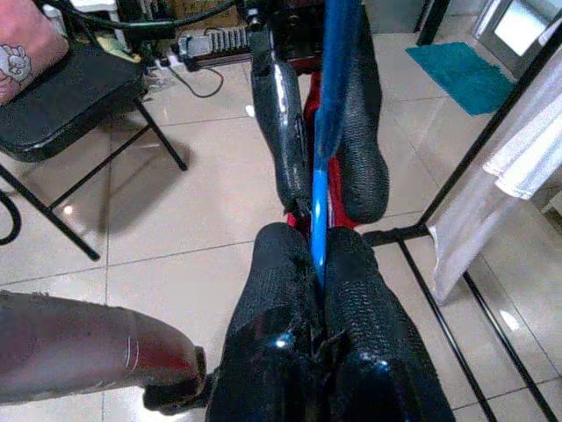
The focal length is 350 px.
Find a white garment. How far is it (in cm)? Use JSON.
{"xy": [528, 140], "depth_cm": 50.5}
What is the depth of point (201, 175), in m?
1.15
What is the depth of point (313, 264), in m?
0.08
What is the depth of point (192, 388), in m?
0.51
